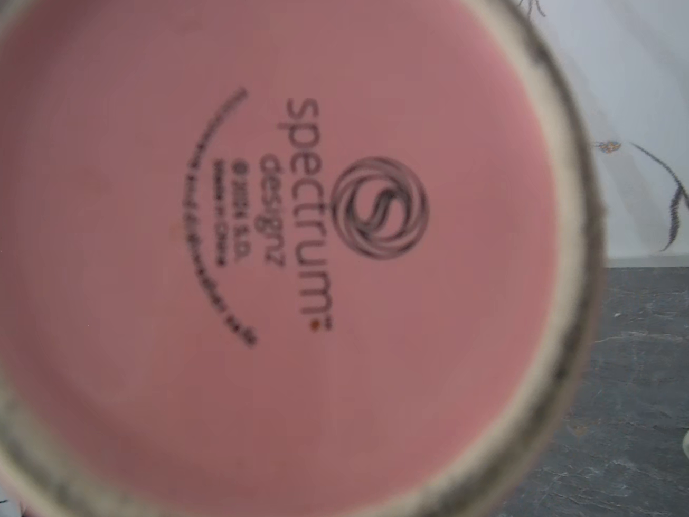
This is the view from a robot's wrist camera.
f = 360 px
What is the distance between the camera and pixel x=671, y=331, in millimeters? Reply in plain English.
Pixel x=671, y=331 is at a depth of 477 millimeters.
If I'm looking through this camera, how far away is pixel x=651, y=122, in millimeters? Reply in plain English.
From where the picture was taken, pixel x=651, y=122 is about 509 millimeters away.
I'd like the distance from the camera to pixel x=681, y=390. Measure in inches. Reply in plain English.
The range from the camera to pixel x=681, y=390 is 16.4 inches.
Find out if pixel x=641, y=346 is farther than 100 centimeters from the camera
No.
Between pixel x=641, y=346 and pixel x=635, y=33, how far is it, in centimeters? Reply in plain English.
A straight line from pixel x=635, y=33 to pixel x=641, y=346 would be 34.7 centimeters long.
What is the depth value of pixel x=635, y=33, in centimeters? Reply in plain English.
Pixel x=635, y=33 has a depth from the camera of 46.2 centimeters.
